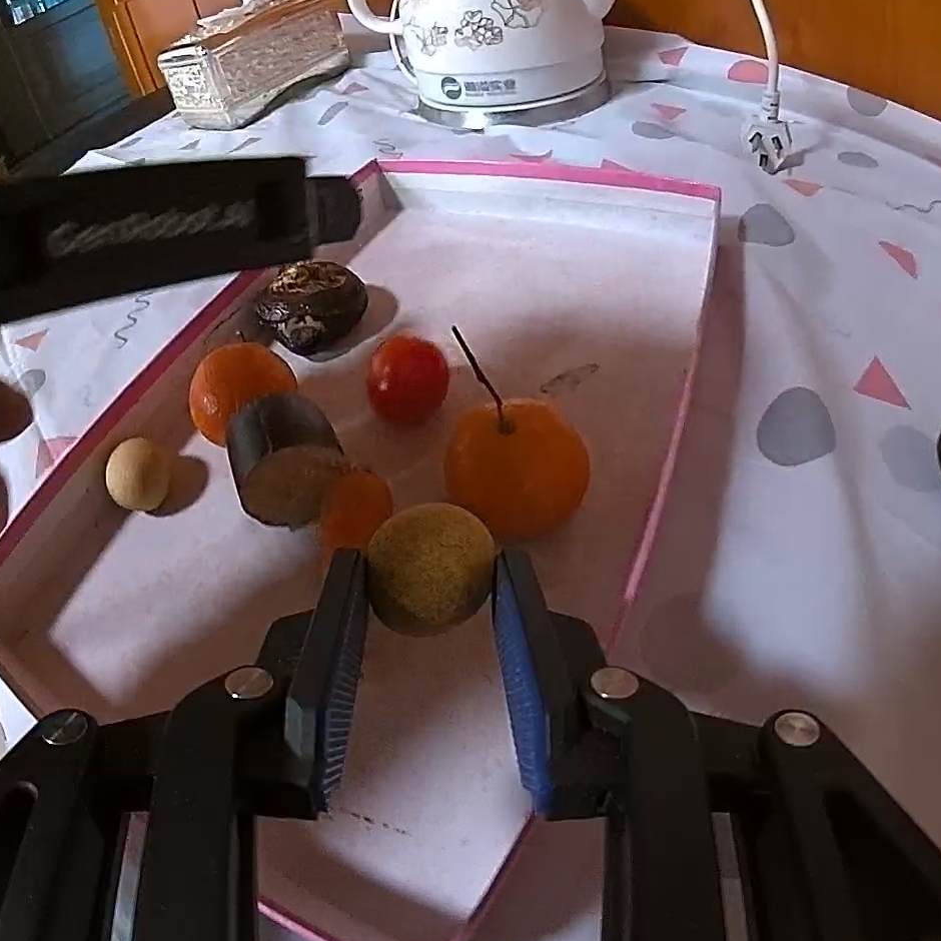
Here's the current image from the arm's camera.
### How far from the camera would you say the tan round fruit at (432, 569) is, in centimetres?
Roughly 11cm

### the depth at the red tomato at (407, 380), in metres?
Roughly 0.21m

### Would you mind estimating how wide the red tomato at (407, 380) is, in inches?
Roughly 1in

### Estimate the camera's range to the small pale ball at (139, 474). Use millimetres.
Roughly 199mm

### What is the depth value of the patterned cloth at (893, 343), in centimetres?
Roughly 21cm

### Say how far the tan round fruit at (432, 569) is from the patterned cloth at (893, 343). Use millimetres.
Roughly 226mm

